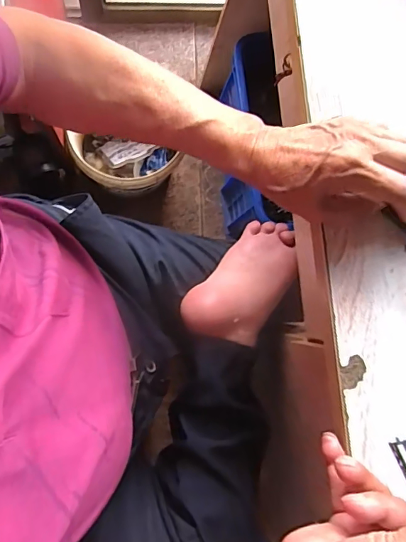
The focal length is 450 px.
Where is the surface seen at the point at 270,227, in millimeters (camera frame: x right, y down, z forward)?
(87, -64, 624)

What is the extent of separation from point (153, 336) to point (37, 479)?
23.2 centimetres

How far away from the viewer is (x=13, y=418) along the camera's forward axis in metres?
0.274

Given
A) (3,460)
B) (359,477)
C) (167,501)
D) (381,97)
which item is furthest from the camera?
(167,501)

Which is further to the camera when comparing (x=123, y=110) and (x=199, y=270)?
(x=199, y=270)

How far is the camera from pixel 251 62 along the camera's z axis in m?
0.898

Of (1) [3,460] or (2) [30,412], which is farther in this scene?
(2) [30,412]

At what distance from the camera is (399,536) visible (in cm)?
31.9

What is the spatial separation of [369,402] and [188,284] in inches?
9.96

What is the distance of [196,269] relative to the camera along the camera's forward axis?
60.0 cm

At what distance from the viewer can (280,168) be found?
36.3 centimetres

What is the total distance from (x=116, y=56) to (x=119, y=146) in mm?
754

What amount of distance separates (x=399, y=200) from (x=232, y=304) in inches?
10.22

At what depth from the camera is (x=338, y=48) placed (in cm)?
43.4

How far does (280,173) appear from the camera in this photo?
0.364 metres

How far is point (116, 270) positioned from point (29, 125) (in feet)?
1.731

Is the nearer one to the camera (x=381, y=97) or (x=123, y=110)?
(x=123, y=110)

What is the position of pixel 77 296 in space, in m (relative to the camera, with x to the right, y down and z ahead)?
(-0.111, 0.019, 0.389)

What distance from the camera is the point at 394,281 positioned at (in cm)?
41.1

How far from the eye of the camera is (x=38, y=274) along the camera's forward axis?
0.364m

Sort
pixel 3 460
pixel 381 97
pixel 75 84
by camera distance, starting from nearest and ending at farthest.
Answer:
pixel 3 460, pixel 75 84, pixel 381 97

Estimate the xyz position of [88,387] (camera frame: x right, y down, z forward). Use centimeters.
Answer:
(-8.9, 8.4, 35.5)

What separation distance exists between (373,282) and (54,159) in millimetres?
712
